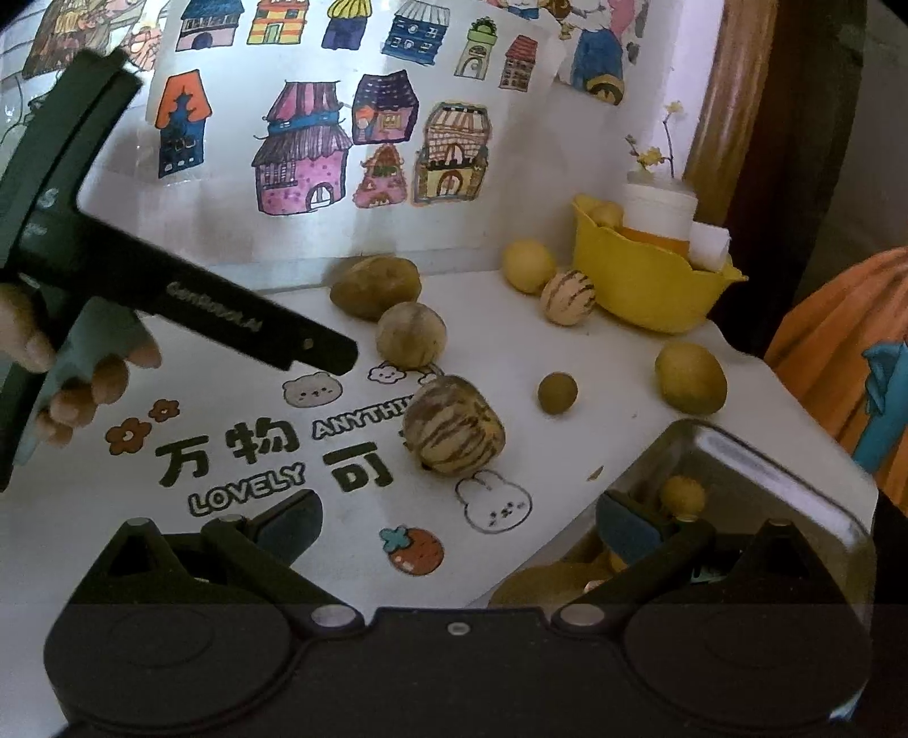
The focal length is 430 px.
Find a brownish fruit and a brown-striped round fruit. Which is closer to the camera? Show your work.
Brownish fruit: at (373, 285), depth ≈ 31.6 cm
Brown-striped round fruit: at (452, 431), depth ≈ 20.3 cm
Depths: 20.3 < 31.6
Closer: brown-striped round fruit
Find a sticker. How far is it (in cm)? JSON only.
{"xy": [414, 552], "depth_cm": 18.9}
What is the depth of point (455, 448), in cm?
20.5
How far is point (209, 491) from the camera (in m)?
0.186
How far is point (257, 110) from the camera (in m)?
0.236
